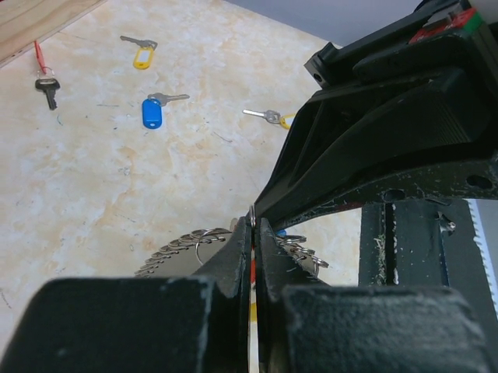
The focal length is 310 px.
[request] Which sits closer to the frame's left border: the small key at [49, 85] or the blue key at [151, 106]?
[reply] the small key
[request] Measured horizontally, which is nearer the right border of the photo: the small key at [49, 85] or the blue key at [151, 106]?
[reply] the blue key
